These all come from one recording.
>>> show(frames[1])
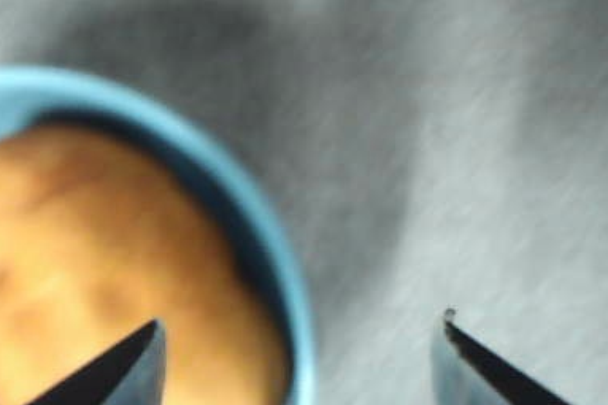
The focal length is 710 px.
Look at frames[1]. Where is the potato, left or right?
Left
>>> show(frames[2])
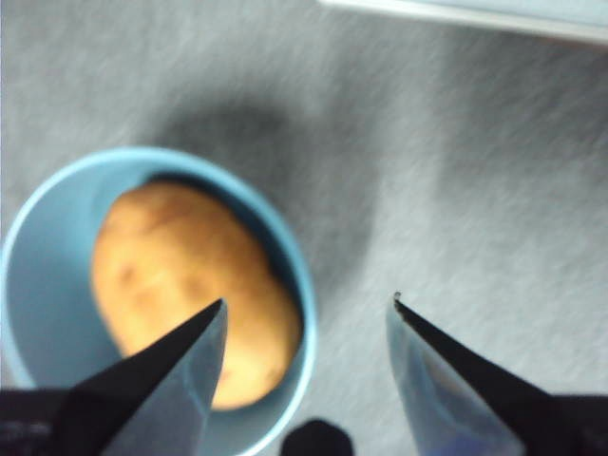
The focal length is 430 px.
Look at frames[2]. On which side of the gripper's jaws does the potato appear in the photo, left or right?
Left
